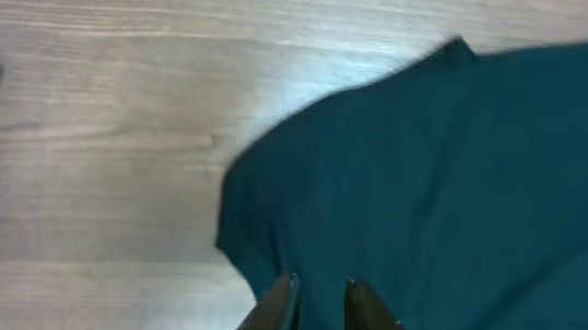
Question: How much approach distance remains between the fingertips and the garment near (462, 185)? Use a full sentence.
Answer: Looking down the gripper's axis, the fingertips are behind the garment near (462, 185) by 25 cm.

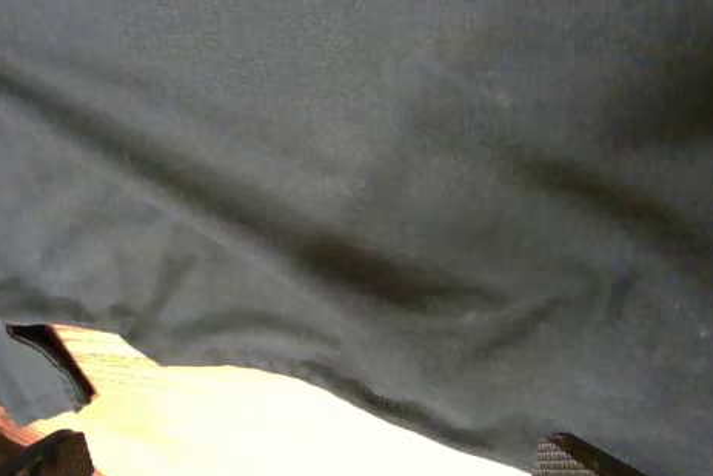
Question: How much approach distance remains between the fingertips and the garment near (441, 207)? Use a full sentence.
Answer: Looking down the gripper's axis, the fingertips are behind the garment near (441, 207) by 8 cm.

